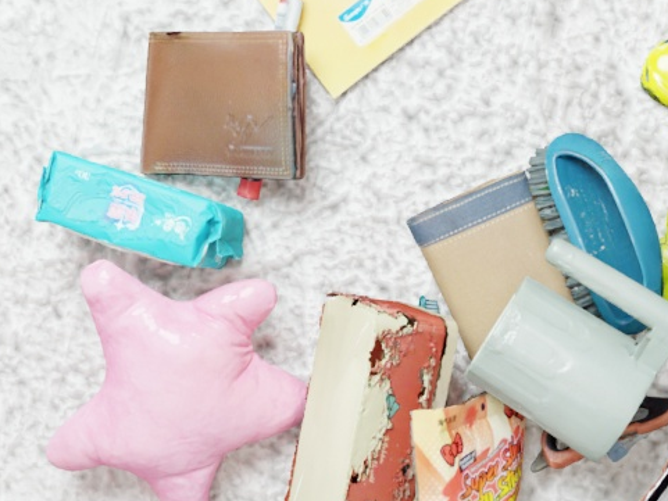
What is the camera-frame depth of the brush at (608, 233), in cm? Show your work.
Opposite edges: (563, 134), (639, 332)
Physical size parallel to the image plane ≈ 14.3 cm
Size in pixels = sqrt((639 - 563)^2 + (332 - 134)^2) = 212 px
Focal length ≈ 1270 px
Distance = focal length * physical size / size in pixels = 1270 * 14.3 / 212 = 85.7 cm
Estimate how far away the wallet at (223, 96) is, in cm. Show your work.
Opposite edges: (144, 105), (306, 105)
Physical size parallel to the image plane ≈ 10.9 cm
Size in pixels = 306 - 144 = 162 px
Distance = focal length * physical size / size in pixels = 1270 * 10.9 / 162 = 85.5 cm
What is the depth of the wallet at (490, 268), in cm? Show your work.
Opposite edges: (410, 219), (474, 356)
Physical size parallel to the image plane ≈ 10.5 cm
Size in pixels = sqrt((474 - 410)^2 + (356 - 219)^2) = 151 px
Distance = focal length * physical size / size in pixels = 1270 * 10.5 / 151 = 88.3 cm
